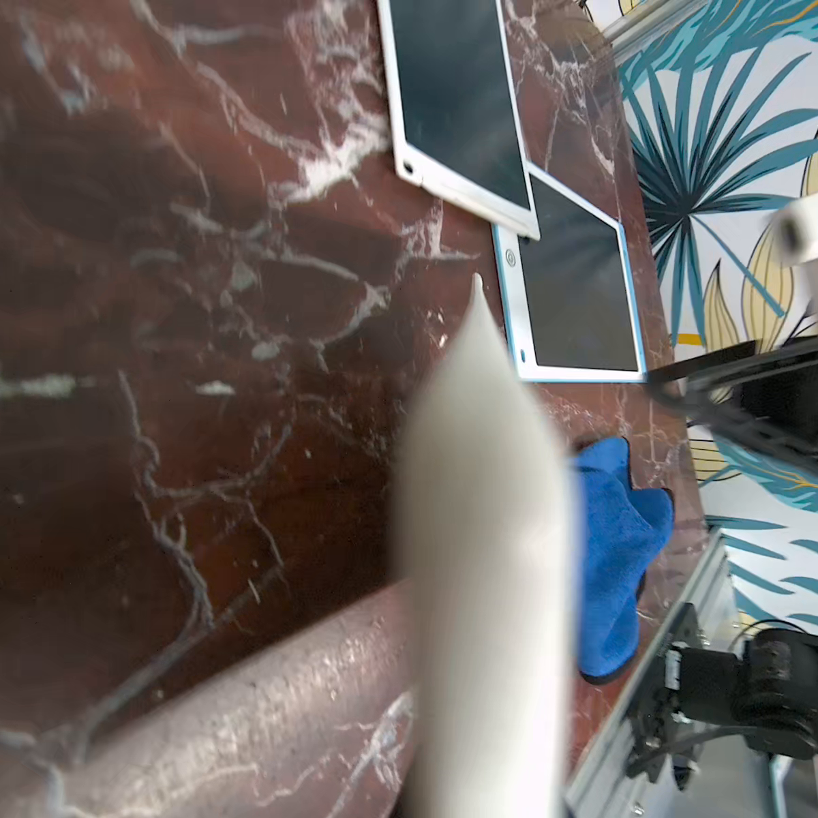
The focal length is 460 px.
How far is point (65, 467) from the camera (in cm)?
15.0
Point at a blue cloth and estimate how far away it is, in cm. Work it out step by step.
Location: (630, 515)
Endpoints: (624, 439), (626, 662)
Size in pixels = √((626 − 624)² + (662 − 439)²) = 223 px
True size ≈ 18.7 cm
Depth = focal length × true size / size in pixels = 460 × 18.7 / 223 = 38.6 cm
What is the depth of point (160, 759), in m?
0.157
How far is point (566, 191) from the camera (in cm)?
47.1
